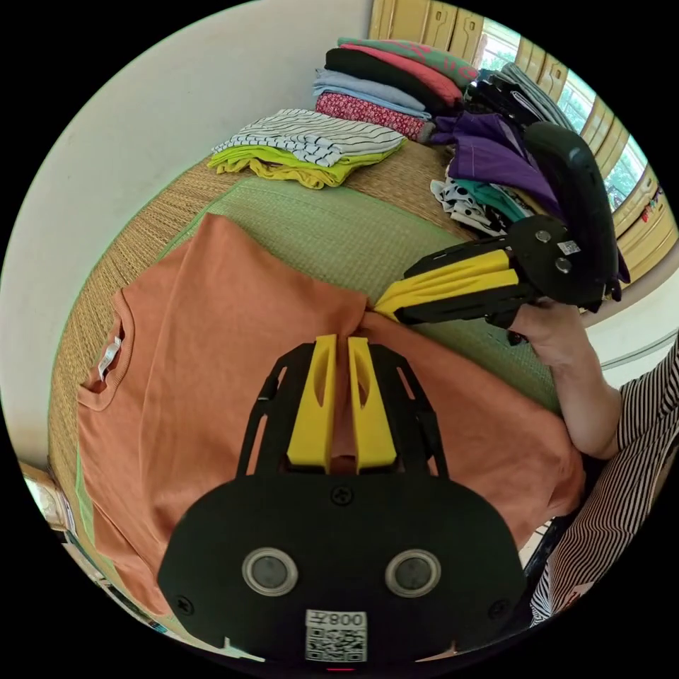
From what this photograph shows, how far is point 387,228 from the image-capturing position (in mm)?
274

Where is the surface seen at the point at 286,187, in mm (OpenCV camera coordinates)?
(-101, -288, 288)

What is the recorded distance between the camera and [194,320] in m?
0.206

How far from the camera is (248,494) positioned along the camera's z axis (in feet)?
0.149

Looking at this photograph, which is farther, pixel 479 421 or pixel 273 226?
pixel 273 226

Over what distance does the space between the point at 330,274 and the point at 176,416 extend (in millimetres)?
262

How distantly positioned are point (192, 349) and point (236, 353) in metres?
0.064

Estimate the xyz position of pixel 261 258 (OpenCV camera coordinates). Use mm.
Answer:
(-98, -106, 218)

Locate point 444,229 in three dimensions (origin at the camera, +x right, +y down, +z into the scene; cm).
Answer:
(18.0, -20.3, 28.8)

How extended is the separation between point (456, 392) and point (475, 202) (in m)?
0.343

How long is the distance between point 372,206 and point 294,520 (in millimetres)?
379

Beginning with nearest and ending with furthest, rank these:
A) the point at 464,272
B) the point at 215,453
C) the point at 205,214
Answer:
the point at 464,272 < the point at 215,453 < the point at 205,214

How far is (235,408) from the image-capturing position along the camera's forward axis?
188 millimetres

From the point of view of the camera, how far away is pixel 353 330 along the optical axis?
0.634 ft

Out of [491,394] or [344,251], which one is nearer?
[491,394]

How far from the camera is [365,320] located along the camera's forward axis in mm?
201

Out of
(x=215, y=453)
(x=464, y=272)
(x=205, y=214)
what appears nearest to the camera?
(x=464, y=272)

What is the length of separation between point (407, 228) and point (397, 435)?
31.5 centimetres

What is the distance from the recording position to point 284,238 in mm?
257

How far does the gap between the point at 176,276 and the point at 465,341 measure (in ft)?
1.334

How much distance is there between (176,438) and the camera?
171 millimetres

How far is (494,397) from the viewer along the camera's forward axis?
0.598ft
